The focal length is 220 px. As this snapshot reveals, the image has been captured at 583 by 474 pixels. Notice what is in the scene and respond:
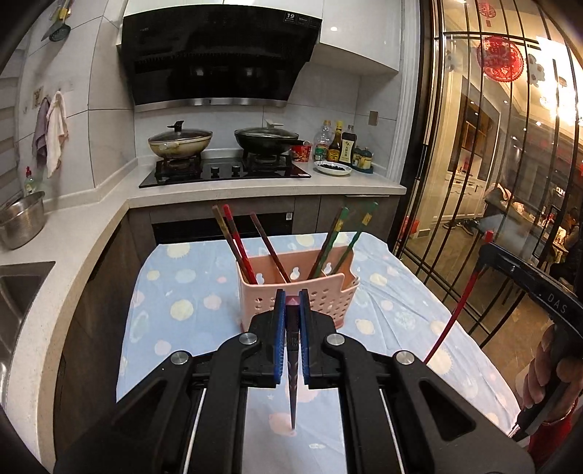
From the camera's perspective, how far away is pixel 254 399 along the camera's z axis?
0.251 metres

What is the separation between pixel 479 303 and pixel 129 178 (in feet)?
9.186

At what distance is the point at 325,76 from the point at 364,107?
1.101 feet

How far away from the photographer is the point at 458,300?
0.859 meters

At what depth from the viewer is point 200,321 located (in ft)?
1.161

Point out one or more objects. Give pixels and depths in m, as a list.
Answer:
- pink holder (320,297): 0.305 m

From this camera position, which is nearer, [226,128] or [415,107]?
[415,107]

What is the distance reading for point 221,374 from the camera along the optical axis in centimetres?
5.7

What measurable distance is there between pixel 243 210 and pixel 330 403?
0.738m

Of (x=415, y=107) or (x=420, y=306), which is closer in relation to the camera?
(x=420, y=306)

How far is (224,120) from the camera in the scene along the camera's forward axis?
114.0 centimetres

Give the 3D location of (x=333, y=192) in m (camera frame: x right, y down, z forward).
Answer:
(0.180, -0.191, 0.952)

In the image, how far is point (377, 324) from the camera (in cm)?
39.3

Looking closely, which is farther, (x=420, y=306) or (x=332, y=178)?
(x=332, y=178)

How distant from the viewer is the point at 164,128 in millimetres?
1028

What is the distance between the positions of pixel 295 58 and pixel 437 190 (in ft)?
6.990

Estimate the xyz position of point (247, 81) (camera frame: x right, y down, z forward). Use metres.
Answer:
(-0.238, -0.828, 0.970)

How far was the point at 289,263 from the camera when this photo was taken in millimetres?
334
